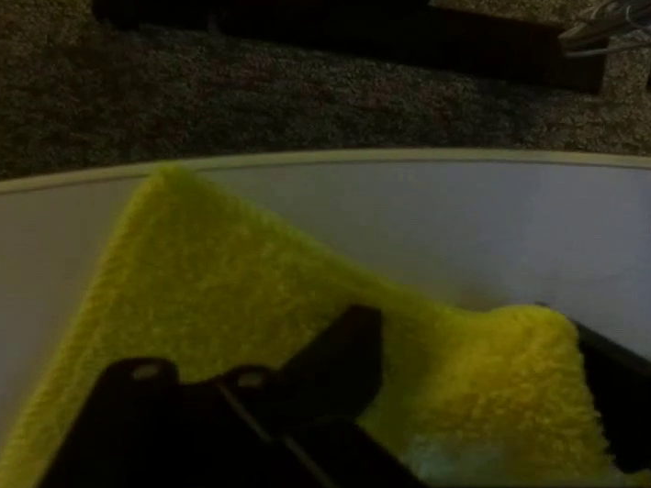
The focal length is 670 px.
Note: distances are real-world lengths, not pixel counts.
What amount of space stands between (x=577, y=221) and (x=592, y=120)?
818mm

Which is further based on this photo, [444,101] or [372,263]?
[444,101]

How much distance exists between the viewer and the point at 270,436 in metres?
0.10

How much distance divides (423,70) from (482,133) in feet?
0.38

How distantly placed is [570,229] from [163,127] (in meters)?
0.80

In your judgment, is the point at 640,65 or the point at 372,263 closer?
the point at 372,263

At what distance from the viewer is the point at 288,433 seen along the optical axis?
98mm

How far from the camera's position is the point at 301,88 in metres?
0.90

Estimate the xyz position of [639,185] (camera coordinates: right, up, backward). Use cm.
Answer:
(7.5, 1.4, -16.1)

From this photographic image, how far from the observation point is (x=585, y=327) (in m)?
0.16

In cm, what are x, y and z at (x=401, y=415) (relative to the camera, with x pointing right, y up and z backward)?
(1.7, -3.9, -15.5)

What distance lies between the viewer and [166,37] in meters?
0.89

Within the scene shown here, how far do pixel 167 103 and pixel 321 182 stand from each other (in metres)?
0.79

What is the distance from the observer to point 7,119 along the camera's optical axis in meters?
0.90

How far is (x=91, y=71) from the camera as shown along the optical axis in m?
0.90

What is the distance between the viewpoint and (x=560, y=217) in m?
0.16

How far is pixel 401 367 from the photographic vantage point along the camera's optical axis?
0.15m

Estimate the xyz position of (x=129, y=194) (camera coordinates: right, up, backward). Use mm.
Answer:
(-45, 11, -154)

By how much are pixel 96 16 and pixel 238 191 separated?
2.769 feet

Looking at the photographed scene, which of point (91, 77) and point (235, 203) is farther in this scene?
point (91, 77)

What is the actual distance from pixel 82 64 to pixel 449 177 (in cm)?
85.2
